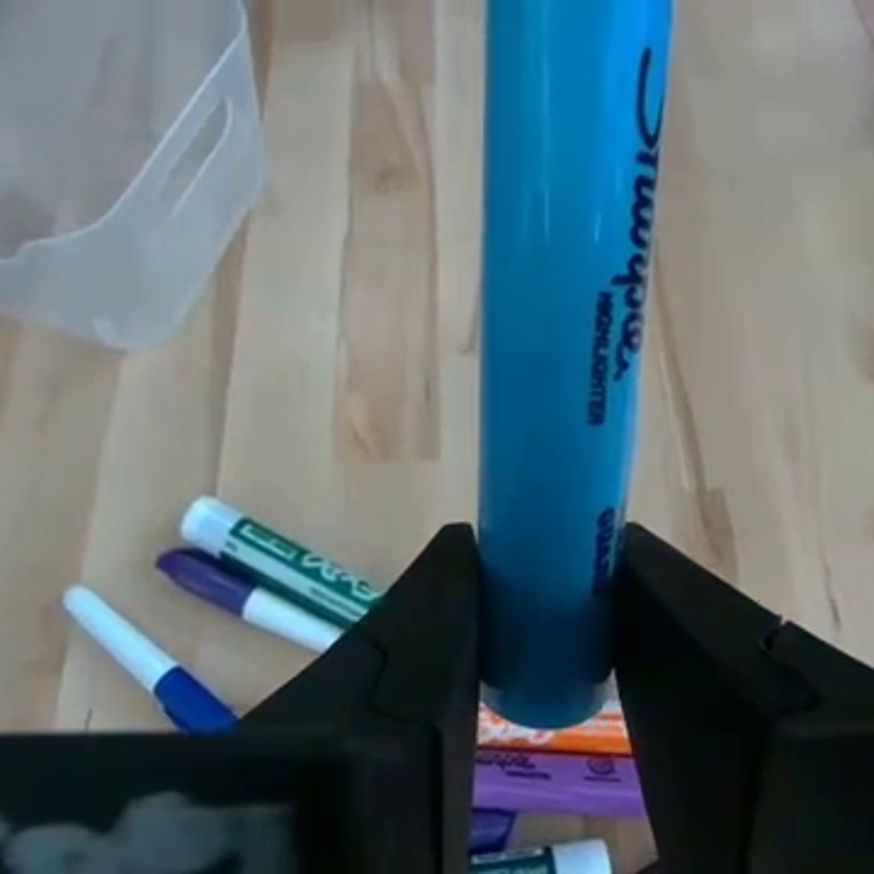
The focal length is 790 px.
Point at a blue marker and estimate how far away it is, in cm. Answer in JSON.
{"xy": [574, 49], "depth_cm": 6.6}
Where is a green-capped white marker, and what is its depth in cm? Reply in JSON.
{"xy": [304, 579], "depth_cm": 27.3}
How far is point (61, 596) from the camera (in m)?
0.285
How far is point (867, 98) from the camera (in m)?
0.412
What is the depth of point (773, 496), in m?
0.308
